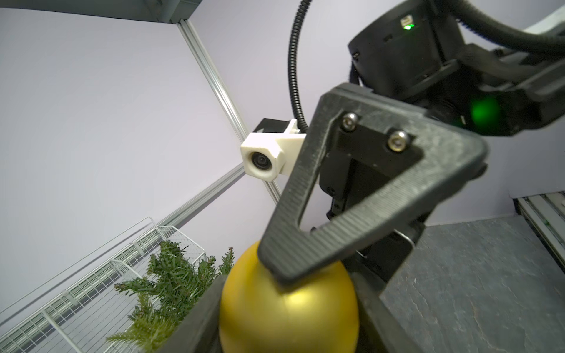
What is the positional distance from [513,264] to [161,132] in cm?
92.3

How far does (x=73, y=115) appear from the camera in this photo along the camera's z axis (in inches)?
18.28

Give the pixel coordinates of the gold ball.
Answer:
(287,318)

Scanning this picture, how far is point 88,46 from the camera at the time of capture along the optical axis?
51.4 centimetres

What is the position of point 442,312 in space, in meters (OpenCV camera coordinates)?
(0.318, 0.262, 0.399)

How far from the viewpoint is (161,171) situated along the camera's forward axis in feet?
1.908

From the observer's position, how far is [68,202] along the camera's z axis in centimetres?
42.9

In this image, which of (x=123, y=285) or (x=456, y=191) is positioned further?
(x=123, y=285)

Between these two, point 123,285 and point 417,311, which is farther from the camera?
point 417,311

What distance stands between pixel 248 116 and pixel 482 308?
821 millimetres

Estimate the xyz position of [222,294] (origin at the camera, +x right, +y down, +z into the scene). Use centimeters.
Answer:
(-2.5, 4.5, 8.0)

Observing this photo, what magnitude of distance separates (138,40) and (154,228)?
54.4 cm

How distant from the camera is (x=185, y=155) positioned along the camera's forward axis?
2.125ft

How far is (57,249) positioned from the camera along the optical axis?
0.402 metres

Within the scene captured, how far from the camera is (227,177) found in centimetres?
73.2

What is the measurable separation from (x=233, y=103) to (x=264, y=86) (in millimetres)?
168

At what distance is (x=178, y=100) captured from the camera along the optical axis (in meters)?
0.672

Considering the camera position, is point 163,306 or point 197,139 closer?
point 163,306
